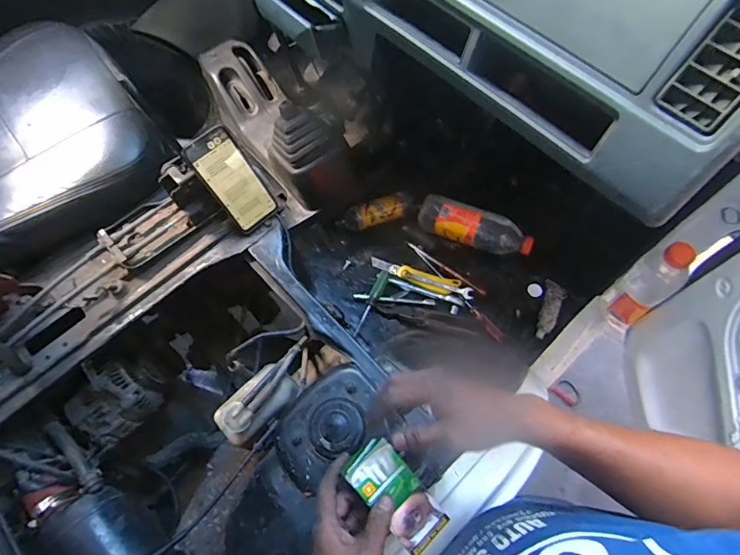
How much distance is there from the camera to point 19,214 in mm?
691

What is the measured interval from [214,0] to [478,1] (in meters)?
0.95

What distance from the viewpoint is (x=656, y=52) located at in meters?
0.35

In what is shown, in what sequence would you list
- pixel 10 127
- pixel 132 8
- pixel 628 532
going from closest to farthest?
pixel 628 532 < pixel 10 127 < pixel 132 8

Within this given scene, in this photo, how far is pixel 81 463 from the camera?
27.40 inches

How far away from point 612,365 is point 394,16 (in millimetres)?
1286

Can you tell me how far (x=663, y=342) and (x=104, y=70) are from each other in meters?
1.08

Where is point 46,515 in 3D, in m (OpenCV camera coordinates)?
(-0.461, 0.340, 0.638)

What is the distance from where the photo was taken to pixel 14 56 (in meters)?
0.80

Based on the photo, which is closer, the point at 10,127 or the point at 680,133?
the point at 680,133

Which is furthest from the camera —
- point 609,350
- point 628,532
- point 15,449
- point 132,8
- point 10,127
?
point 609,350

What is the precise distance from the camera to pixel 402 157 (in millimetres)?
979

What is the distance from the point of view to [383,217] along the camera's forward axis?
0.98m

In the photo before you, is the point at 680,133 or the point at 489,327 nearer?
the point at 680,133

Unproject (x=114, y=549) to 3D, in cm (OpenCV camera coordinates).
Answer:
(-36.6, 39.1, 64.3)

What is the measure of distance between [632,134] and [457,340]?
1.726 ft

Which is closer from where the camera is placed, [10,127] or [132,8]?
[10,127]

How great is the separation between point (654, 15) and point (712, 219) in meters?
0.44

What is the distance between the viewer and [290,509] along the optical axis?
60.9 cm

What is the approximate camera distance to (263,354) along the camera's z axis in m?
0.92

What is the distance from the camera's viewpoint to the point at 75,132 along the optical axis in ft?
2.46

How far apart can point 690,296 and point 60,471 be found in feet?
3.26

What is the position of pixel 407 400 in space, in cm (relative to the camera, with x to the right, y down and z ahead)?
(3.8, 12.2, 44.4)
